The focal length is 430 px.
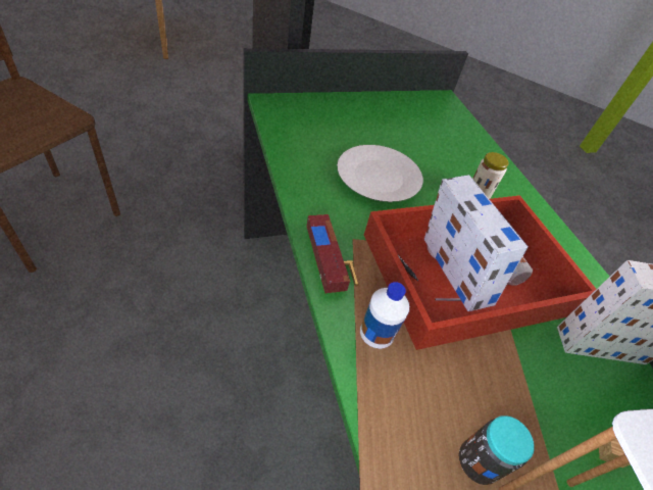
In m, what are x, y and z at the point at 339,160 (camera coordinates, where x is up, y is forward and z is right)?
(0.224, 1.144, 0.034)

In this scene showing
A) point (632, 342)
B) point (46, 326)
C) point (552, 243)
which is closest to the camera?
point (632, 342)

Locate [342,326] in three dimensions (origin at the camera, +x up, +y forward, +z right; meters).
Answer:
(-0.157, 0.833, 0.031)

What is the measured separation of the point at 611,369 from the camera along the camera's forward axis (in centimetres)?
85.7

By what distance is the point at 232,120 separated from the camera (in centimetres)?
238.3

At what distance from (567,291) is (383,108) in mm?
782

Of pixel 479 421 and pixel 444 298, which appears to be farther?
pixel 444 298

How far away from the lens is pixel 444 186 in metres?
0.839

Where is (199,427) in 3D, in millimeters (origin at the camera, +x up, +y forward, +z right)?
(-556, 1314, -388)

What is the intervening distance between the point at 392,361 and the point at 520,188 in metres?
0.703

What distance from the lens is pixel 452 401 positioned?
2.495 ft

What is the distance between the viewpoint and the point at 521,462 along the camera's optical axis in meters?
0.591

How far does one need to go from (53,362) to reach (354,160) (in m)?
1.148

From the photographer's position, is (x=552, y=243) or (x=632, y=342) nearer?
(x=632, y=342)

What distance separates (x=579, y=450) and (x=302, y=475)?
945 mm

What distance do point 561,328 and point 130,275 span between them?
1.442 meters

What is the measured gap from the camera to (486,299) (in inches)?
32.31

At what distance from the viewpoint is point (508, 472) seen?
615 mm

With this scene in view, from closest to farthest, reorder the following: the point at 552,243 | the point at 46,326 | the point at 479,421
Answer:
the point at 479,421 < the point at 552,243 < the point at 46,326

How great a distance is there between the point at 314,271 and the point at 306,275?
0.021 metres

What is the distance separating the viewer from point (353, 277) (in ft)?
2.964

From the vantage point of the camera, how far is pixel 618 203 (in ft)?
7.838

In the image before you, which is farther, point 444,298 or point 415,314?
point 444,298
